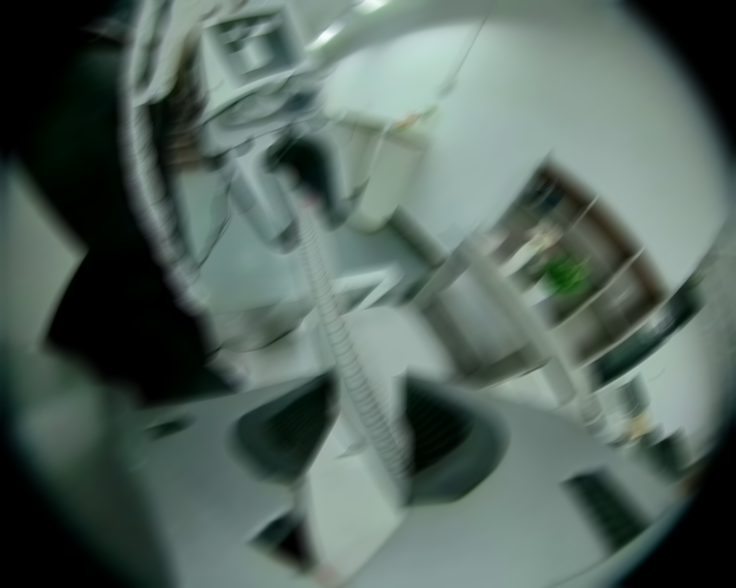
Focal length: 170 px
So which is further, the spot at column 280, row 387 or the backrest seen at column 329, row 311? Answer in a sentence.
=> The backrest seen at column 329, row 311 sits farther back.
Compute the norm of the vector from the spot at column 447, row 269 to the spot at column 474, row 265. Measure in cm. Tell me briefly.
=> Estimated: 22.8 centimetres.
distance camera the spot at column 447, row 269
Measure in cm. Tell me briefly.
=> Approximately 91.0 centimetres.
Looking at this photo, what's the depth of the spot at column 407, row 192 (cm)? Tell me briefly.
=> 142.1 centimetres or so.
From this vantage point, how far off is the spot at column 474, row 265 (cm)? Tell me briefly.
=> Close to 68.2 centimetres.
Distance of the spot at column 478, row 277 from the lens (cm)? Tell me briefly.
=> About 67.8 centimetres.
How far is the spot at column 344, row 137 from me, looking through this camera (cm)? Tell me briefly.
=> Somewhere near 125.0 centimetres.
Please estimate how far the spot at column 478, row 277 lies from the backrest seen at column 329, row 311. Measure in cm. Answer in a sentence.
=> I get 76.4 centimetres.
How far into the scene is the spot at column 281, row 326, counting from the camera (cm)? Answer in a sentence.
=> Its depth is about 83.2 centimetres.
